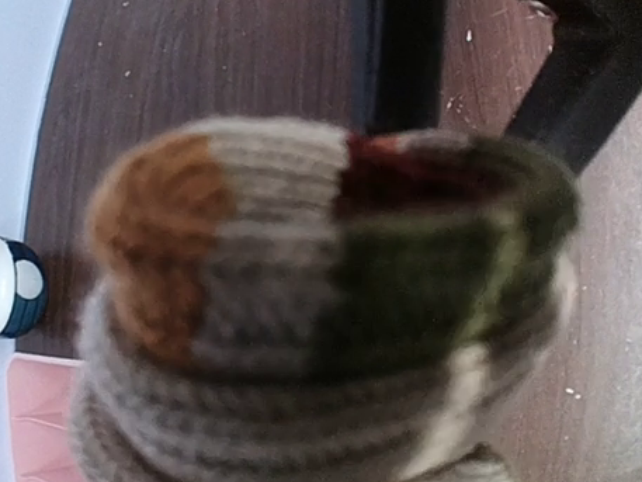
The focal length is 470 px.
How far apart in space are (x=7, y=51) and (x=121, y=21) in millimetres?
178

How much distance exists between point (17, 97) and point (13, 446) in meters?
0.436

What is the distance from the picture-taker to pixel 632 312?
265 millimetres

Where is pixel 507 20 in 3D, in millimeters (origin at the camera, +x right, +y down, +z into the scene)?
(147, -171, 323)

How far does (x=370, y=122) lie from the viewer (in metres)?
0.059

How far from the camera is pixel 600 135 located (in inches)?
2.72

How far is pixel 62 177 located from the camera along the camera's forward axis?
0.491 meters

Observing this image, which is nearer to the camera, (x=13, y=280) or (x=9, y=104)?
(x=13, y=280)

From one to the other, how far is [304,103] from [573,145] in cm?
33.1

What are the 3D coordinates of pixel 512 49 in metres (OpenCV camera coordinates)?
(0.146, -0.143, 0.319)

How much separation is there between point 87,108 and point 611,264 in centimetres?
54.1

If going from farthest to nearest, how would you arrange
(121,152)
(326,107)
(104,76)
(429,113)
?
(104,76) > (121,152) > (326,107) > (429,113)

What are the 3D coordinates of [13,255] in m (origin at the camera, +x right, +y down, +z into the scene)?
(-0.317, 0.017, 0.418)

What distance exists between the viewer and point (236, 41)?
41.9 centimetres

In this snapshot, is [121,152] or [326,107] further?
[121,152]

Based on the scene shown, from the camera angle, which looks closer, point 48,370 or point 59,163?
point 48,370

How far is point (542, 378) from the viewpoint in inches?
11.13

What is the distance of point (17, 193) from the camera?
0.526 meters

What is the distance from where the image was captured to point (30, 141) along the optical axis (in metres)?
0.536

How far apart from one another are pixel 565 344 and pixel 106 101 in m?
0.503

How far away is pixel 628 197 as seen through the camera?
0.275 m

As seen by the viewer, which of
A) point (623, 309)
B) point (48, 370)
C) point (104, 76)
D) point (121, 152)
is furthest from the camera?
point (104, 76)

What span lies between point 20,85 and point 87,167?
7.93 inches
